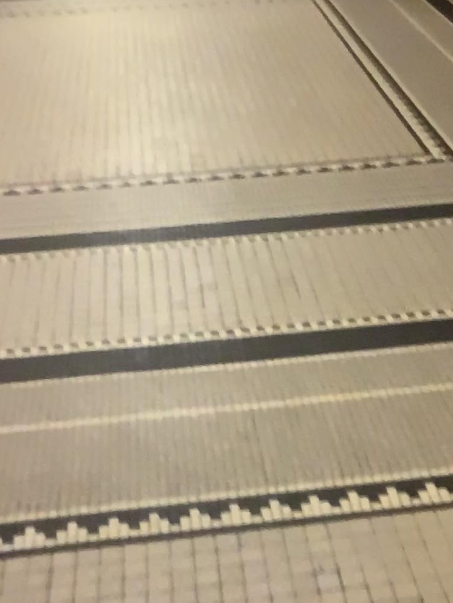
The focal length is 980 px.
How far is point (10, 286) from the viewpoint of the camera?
2.80 meters

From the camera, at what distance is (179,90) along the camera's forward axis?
434cm

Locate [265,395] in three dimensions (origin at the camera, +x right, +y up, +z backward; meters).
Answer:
(0.09, -0.22, -2.26)

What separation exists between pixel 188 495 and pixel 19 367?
669mm

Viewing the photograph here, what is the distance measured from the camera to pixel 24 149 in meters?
3.77

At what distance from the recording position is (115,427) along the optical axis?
86.0 inches

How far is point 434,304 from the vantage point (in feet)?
8.47

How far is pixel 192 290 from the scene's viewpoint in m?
2.70

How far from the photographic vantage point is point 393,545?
1805mm

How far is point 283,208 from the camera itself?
10.4 feet

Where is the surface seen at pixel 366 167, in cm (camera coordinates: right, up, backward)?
(49, 47, -347)

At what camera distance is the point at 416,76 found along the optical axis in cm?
438

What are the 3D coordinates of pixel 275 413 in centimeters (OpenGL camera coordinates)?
(11, -25, -219)
